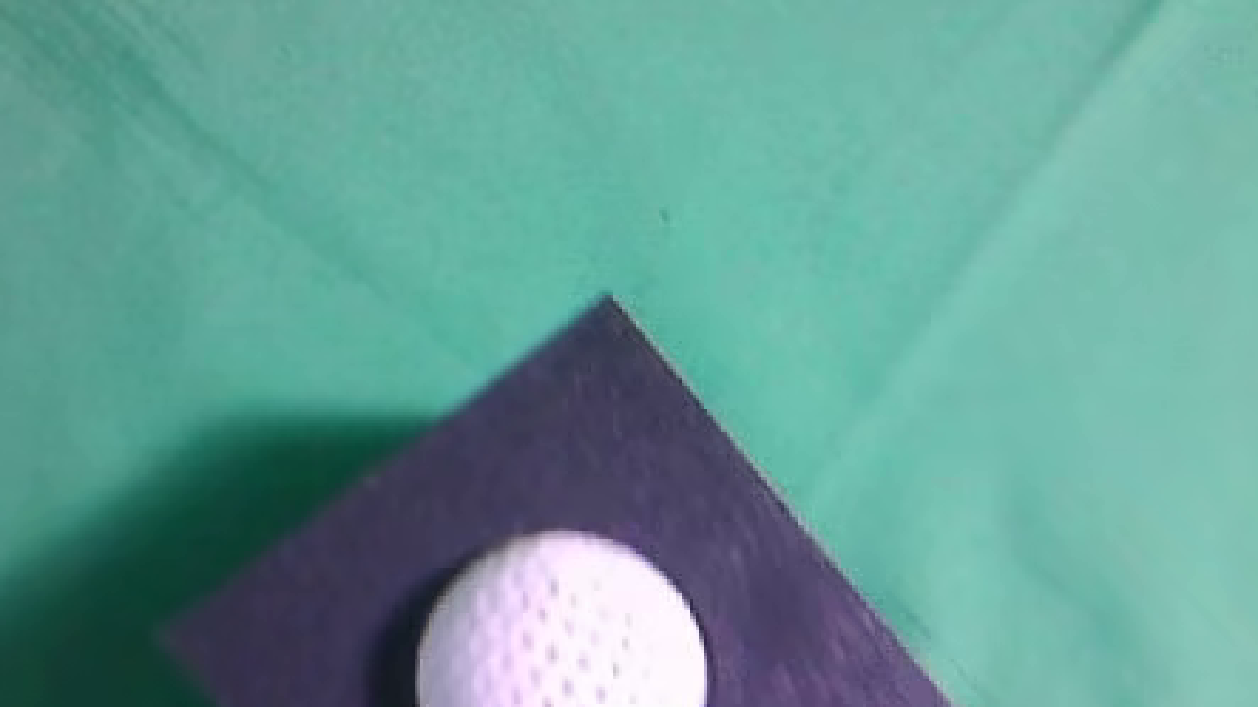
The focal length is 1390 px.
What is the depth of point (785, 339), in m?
0.29
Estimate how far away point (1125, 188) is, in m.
0.29
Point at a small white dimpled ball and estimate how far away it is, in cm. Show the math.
Location: (563, 677)
Endpoints: (416, 680), (708, 680)
Size in pixels = 708 - 416 = 292 px
Actual size ≈ 4.0 cm
Distance = focal length × actual size / size in pixels = 1390 × 4.0 / 292 = 19.0 cm
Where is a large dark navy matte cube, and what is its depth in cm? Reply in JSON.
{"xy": [793, 682], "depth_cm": 19.7}
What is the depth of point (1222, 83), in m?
0.29
